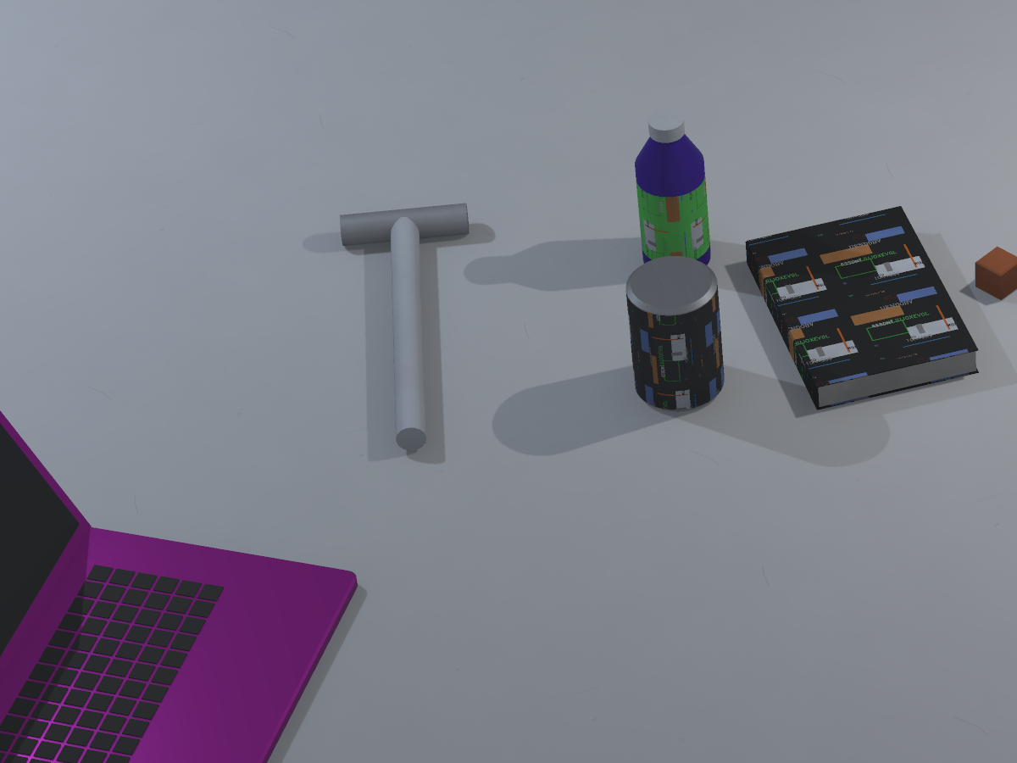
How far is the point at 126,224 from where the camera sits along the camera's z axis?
3.491 metres

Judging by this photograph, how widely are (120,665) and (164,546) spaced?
0.135m

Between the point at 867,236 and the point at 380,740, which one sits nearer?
the point at 380,740

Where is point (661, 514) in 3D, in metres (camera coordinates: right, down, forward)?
(0.121, 0.105, 3.140)

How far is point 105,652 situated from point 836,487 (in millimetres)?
592

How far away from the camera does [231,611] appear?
10.111 feet

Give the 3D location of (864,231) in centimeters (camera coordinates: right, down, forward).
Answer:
(30.1, -12.7, 334.9)

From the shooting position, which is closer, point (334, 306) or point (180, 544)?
point (180, 544)

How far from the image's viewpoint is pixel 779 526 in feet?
10.228

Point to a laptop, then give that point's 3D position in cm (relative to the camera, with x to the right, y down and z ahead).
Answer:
[145, 635], at (-28.2, 19.7, 306.9)

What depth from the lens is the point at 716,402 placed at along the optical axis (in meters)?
3.237

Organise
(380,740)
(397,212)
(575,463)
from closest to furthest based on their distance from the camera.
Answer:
(380,740) → (575,463) → (397,212)

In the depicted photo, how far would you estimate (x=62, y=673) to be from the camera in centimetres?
304.5

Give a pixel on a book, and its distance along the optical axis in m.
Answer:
[861, 308], 3.273 m

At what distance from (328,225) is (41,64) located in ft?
1.288

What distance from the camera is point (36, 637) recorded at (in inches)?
121.25

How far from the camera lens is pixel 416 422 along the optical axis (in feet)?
10.547

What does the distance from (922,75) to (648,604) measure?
71.2 cm

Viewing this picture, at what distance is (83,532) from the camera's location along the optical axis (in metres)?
3.165
